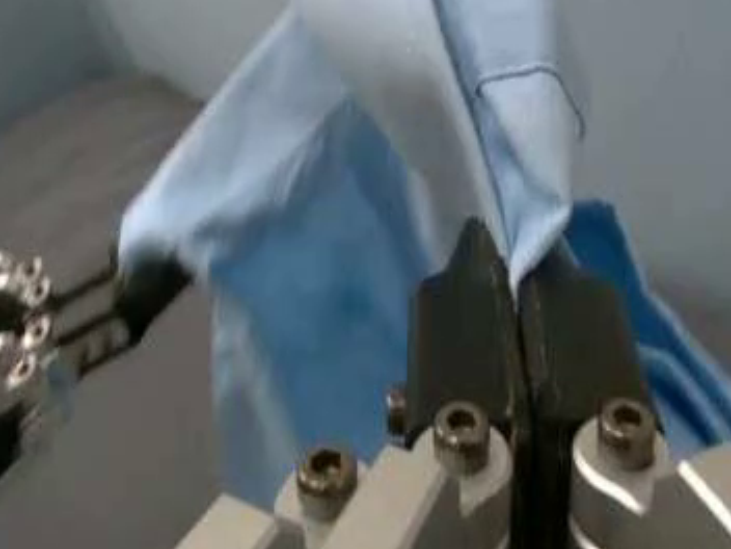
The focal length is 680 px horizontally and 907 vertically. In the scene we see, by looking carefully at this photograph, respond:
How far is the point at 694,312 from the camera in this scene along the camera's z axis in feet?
2.06

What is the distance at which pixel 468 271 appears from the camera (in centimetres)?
12.6

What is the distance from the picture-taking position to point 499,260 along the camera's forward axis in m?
0.13

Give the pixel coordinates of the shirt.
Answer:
[399, 38]

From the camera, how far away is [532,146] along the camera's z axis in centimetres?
13.1

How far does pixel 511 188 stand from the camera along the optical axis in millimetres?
133
